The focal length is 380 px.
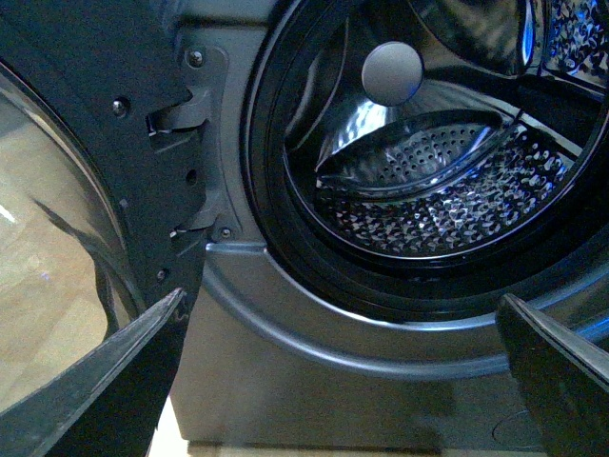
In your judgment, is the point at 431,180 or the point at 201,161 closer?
the point at 201,161

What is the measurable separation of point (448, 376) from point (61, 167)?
44.3 cm

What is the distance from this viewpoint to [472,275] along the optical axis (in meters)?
0.456

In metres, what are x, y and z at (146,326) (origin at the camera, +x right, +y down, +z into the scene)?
(-0.034, 0.020, 0.082)

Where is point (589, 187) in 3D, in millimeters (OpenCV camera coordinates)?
(296, -49, 390)

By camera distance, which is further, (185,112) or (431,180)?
(431,180)

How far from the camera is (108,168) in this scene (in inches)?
8.15

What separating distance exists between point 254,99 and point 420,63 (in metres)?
0.512

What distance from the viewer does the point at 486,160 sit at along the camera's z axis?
25.96 inches

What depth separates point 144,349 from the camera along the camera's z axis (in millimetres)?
77

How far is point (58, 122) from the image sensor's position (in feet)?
0.574

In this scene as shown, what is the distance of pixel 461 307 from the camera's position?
42.9 cm

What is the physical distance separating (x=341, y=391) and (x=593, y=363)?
44.4cm

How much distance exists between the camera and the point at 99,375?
0.223 feet

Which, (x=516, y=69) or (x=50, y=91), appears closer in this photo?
(x=50, y=91)

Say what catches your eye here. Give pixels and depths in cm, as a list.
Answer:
- open door [87, 114]: 18.9 cm

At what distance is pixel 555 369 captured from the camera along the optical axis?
0.078 metres

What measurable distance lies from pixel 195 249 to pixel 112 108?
138 millimetres
